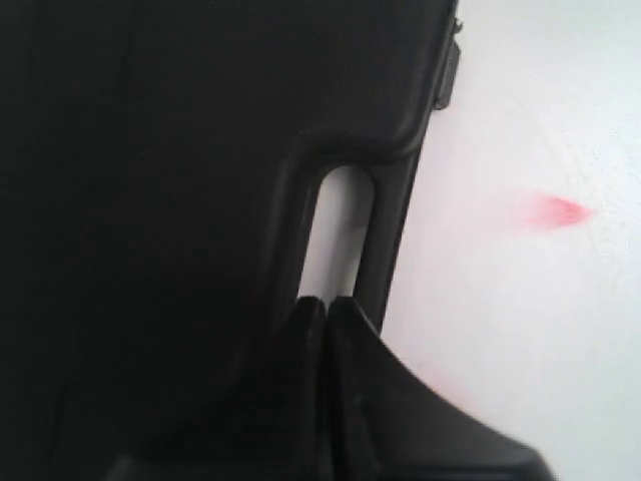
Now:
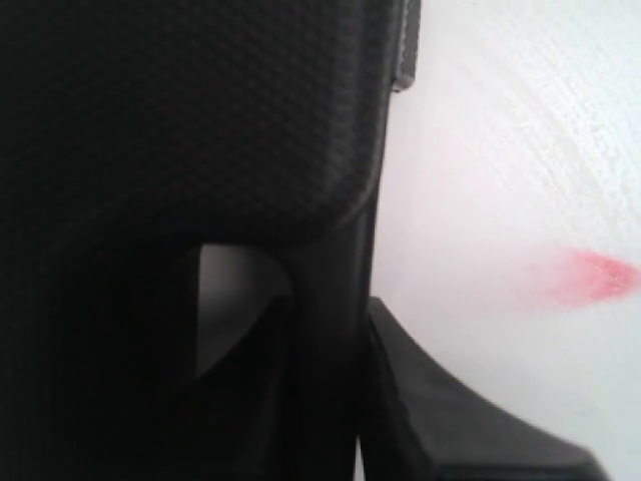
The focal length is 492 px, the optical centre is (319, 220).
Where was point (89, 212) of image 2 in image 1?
[313, 130]
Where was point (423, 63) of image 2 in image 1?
[461, 87]
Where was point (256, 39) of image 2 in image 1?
[385, 64]
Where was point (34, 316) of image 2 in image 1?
[287, 170]
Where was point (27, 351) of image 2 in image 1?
[282, 185]
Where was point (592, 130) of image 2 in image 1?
[557, 127]
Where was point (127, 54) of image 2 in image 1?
[335, 69]
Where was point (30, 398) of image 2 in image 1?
[279, 206]
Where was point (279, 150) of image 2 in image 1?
[391, 109]
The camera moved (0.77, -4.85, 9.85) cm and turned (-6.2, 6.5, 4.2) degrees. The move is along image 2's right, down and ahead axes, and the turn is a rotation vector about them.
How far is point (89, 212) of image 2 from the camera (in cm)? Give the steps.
Same point in image 1: (313, 130)
Lens distortion: small
Corrected for the turn = (313, 130) rotated by (6.2, -6.5, -4.2) degrees = (247, 75)
Disparity in x = 247 - 89 = 158 px
Pixels from centre = 247 - 319 = -72 px
Depth = (focal length · move right - pixels from centre · move ahead) / disparity = (492 · 0.77 - (-72) · 9.85) / 158 = (378.84 - (-709.2)) / 158 = 1088.04 / 158 = 6.9 cm
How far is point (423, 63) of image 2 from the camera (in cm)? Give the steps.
Same point in image 1: (461, 87)
Lens distortion: small
Corrected for the turn = (461, 87) rotated by (6.2, -6.5, -4.2) degrees = (394, 24)
Disparity in y = 24 - 63 = -39 px
Pixels from centre = 24 - 220 = -196 px
Depth = (focal length · move down - pixels from centre · move ahead) / disparity = (492 · (-4.85) - (-196) · 9.85) / (-39) = (-2386.2 - (-1930.6)) / (-39) = -455.6 / (-39) = 11.7 cm
